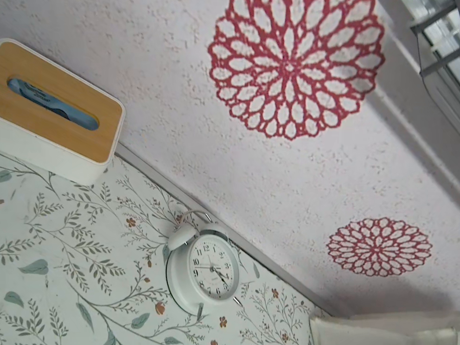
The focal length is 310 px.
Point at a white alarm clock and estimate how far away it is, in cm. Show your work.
Pixel: (202, 262)
Edges: (166, 270), (238, 266)
Apparent span = sqrt((238 - 166)^2 + (270 - 266)^2) = 72 px
Actual span ≈ 11.7 cm
Depth = focal length * actual span / apparent span = 310 * 11.7 / 72 = 50.4 cm
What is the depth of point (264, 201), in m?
0.551
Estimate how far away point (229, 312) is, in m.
0.515
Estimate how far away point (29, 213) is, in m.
0.397
